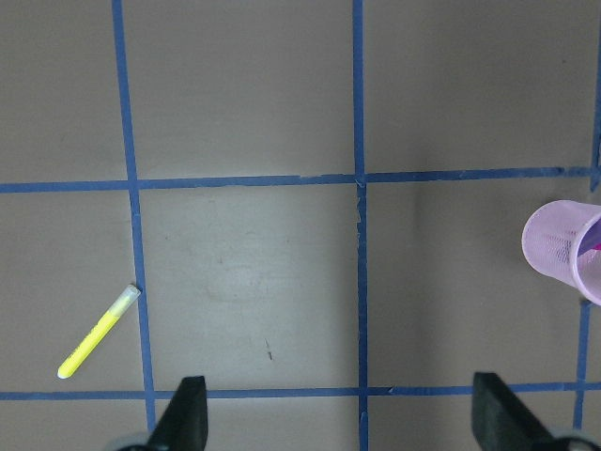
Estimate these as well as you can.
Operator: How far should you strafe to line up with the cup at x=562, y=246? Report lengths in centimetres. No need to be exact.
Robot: 22 cm right
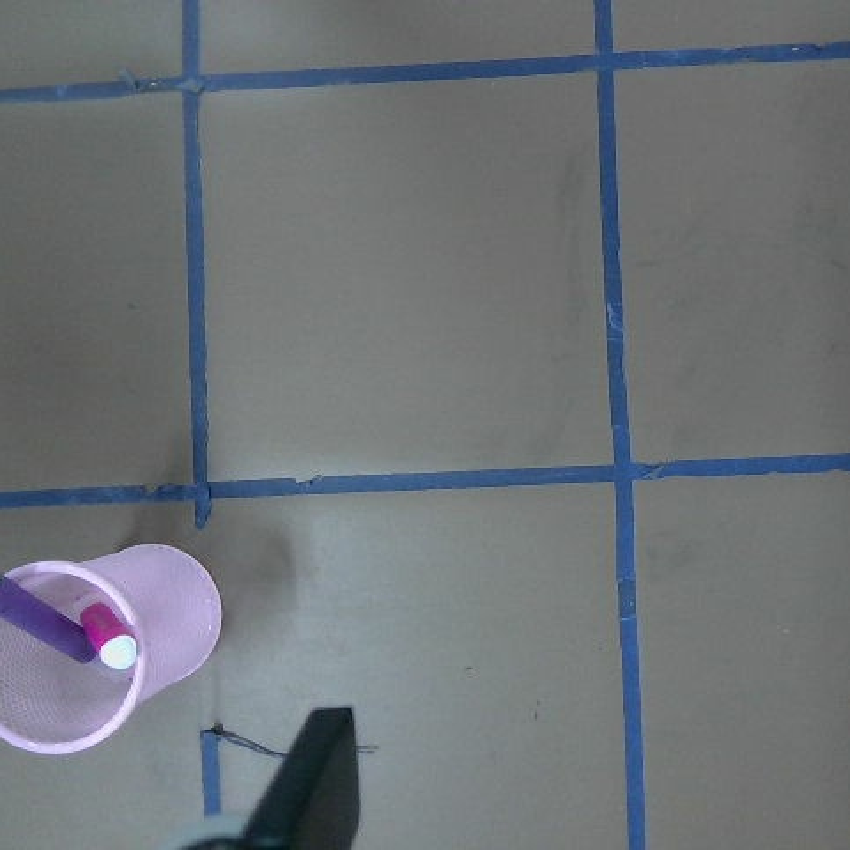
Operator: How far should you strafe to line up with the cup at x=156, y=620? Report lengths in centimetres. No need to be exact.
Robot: 20 cm left
